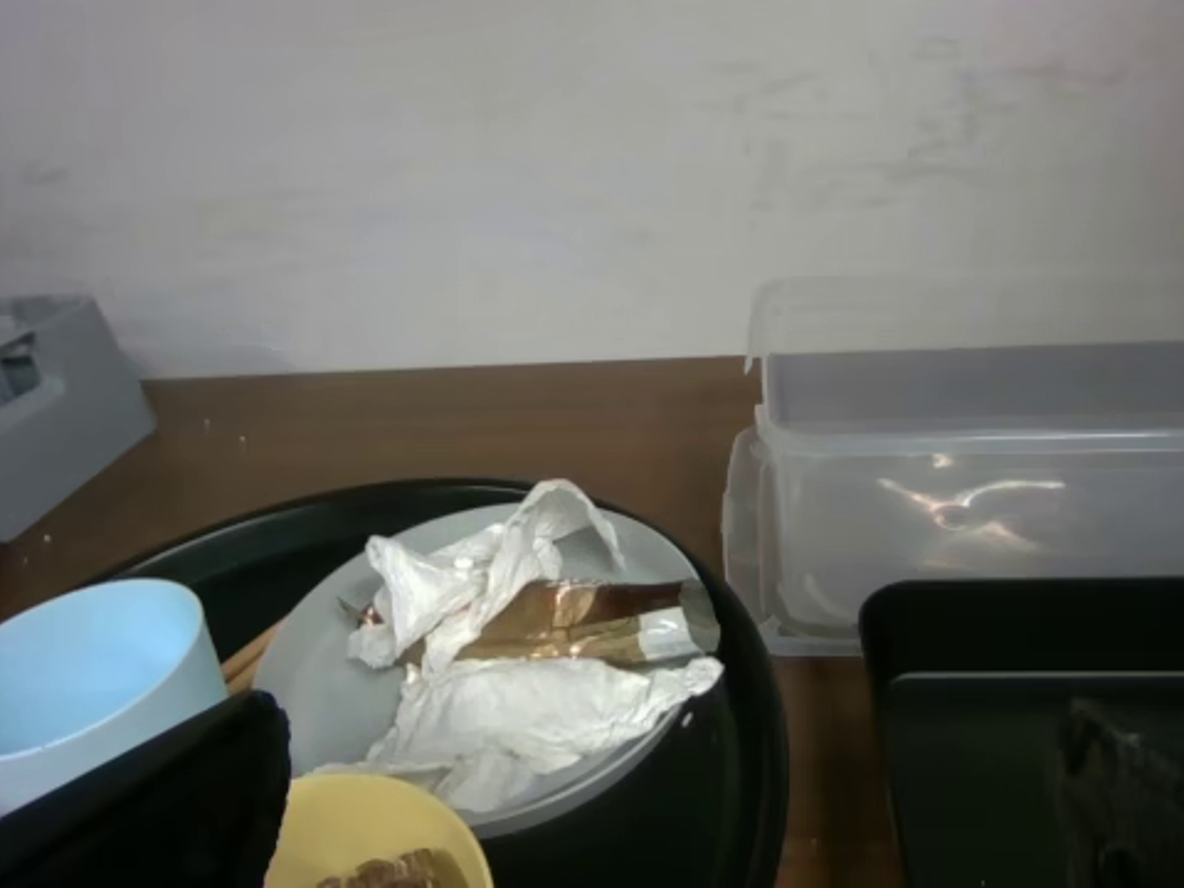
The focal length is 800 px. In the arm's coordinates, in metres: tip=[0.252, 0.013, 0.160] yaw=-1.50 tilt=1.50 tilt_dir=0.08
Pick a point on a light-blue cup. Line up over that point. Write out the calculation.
Light-blue cup: pixel (67, 691)
Where the gripper would land: below the image
Error right in the image ≈ -0.214 m
Error up in the image ≈ 0.128 m
Image right, in the arm's axes = (cos(yaw), sin(yaw)) = (cos(-1.50), sin(-1.50)) = (0.071, -0.997)
Image up, in the arm's axes = (-sin(yaw), cos(yaw)) = (0.997, 0.071)
Move = error right · image right + error up · image up = -0.214 · (0.071, -0.997) + 0.128 · (0.997, 0.071) = (0.112, 0.222) m
Target = tip + move = (0.252, 0.013) + (0.112, 0.222) = (0.364, 0.235) m
Distance to move = √(0.112² + 0.222²) = 0.249 m
Lined up before the move (within 0.02 m)? 0.249 ≥ 0.02, so no
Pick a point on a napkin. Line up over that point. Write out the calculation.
Napkin: pixel (529, 721)
Where the gripper would land: below the image
Error right in the image ≈ -0.068 m
Error up in the image ≈ 0.155 m
Image right, in the arm's axes = (cos(yaw), sin(yaw)) = (cos(-1.50), sin(-1.50)) = (0.071, -0.997)
Image up, in the arm's axes = (-sin(yaw), cos(yaw)) = (0.997, 0.071)
Move = error right · image right + error up · image up = -0.068 · (0.071, -0.997) + 0.155 · (0.997, 0.071) = (0.150, 0.079) m
Target = tip + move = (0.252, 0.013) + (0.150, 0.079) = (0.402, 0.092) m
Distance to move = √(0.150² + 0.079²) = 0.170 m
Lined up before the move (within 0.02 m)? 0.170 ≥ 0.02, so no
